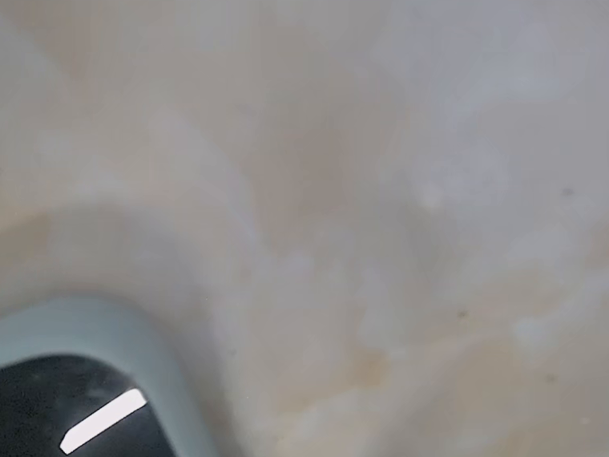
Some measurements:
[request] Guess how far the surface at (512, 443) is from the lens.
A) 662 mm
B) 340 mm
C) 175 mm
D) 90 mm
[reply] D
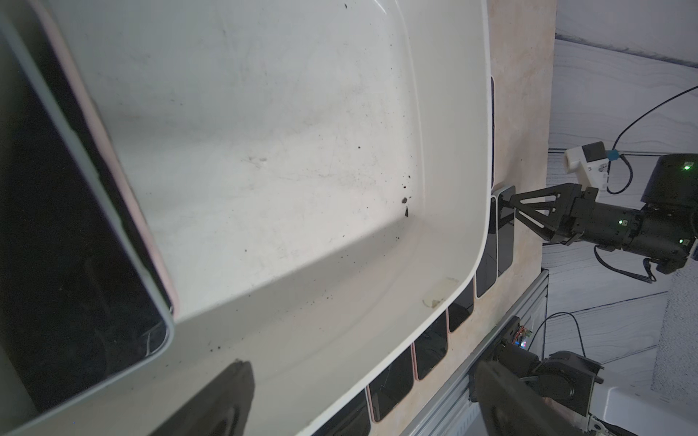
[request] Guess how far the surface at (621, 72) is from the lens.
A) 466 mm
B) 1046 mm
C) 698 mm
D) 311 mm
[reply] A
